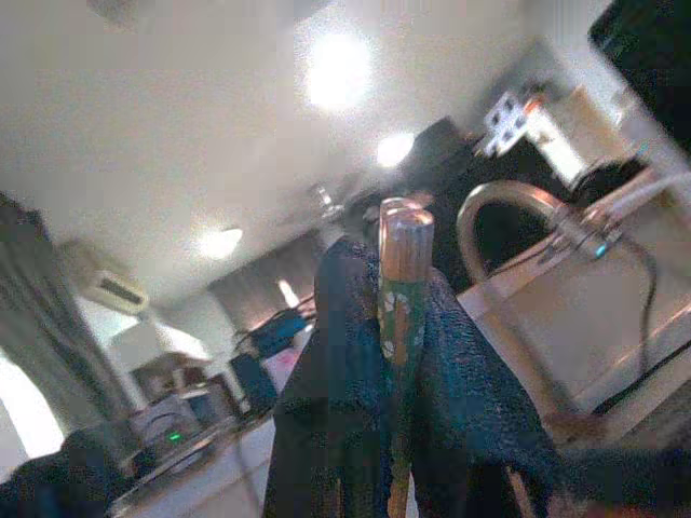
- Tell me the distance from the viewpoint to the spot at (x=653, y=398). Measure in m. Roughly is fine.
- It's about 0.54 m away.
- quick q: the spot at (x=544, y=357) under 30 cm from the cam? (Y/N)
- N
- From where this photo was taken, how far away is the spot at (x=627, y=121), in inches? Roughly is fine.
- 23 in.
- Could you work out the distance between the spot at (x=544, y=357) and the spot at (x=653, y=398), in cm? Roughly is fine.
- I'd say 13 cm.
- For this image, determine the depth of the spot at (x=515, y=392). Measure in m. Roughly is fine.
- It's about 0.06 m away.
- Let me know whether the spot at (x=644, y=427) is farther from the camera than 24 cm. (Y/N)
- Y
